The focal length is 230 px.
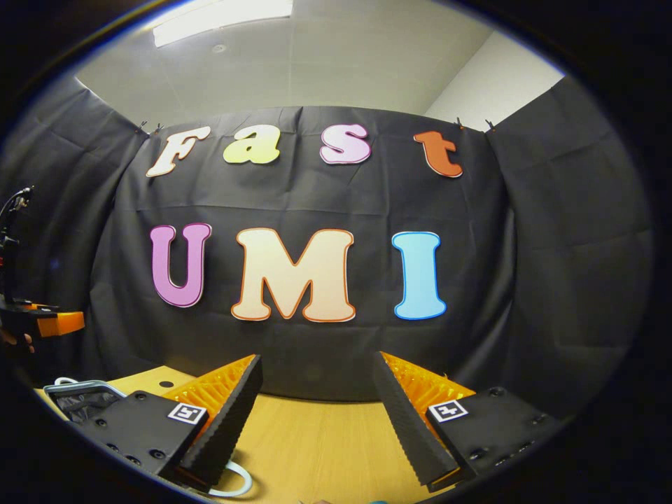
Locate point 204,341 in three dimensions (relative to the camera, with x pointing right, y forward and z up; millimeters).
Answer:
(-418, 572, -328)

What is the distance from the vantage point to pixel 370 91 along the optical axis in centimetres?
172.7

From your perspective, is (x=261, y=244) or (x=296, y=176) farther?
(x=296, y=176)

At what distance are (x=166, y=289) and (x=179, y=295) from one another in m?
0.07

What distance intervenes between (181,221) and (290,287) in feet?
1.56

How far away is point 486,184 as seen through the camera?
0.78 meters

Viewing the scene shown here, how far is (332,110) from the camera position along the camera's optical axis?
846 millimetres

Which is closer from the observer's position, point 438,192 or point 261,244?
point 261,244

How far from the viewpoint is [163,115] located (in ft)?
5.33

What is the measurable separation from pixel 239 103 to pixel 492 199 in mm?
2559

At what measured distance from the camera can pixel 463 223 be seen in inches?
28.91

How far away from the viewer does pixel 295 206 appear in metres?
0.71

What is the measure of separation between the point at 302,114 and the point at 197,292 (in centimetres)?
94.0

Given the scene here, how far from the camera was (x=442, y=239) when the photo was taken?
2.355 ft

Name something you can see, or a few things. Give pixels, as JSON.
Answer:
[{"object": "suitcase", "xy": [81, 399]}]

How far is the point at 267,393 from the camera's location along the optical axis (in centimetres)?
57.9

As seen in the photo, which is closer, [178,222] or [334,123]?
[178,222]

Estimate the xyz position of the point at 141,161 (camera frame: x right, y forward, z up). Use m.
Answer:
(-0.950, 0.698, 0.530)
